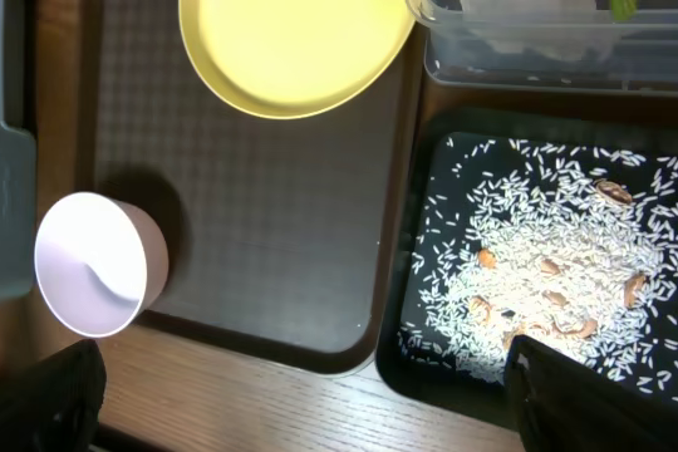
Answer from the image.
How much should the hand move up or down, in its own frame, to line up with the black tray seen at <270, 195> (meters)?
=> The TCP, moving up or down in the gripper frame to center on the black tray seen at <270, 195>, needs to go 0.042 metres down.
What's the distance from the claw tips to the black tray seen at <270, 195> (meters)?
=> Distance is 0.236 metres.
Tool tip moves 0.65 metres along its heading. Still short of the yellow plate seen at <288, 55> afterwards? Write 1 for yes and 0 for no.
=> 0
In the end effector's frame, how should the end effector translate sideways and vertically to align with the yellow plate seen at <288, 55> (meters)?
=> You'd move 0.008 metres to the left and 0.059 metres up.
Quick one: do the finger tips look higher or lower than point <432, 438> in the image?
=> The finger tips are higher in the image.
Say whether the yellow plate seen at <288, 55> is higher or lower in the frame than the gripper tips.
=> In the frame, the yellow plate seen at <288, 55> appears higher than the gripper tips.
